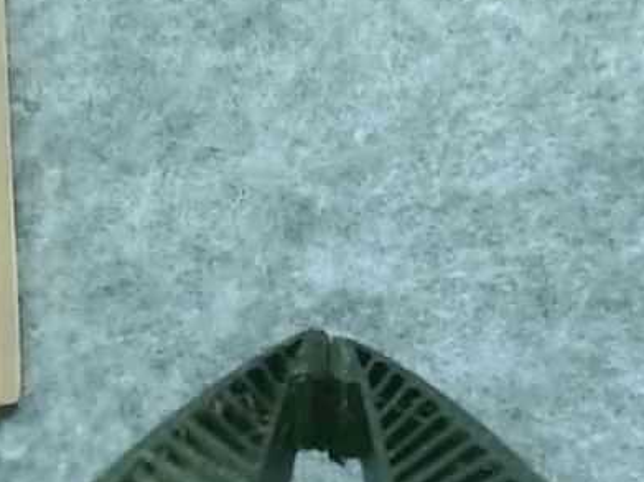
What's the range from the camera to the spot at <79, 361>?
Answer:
6.2 in
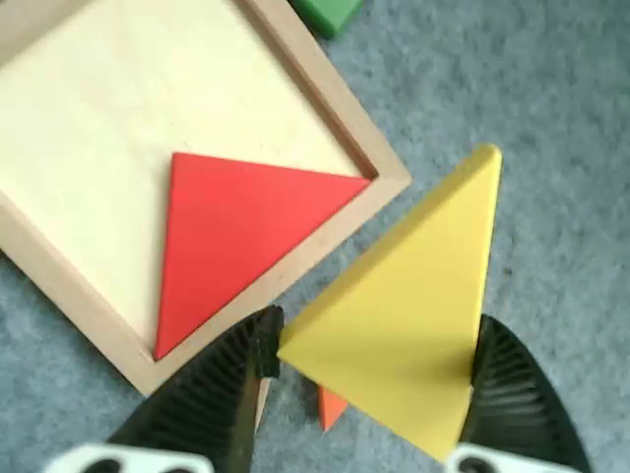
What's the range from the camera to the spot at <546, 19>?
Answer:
7.1 in
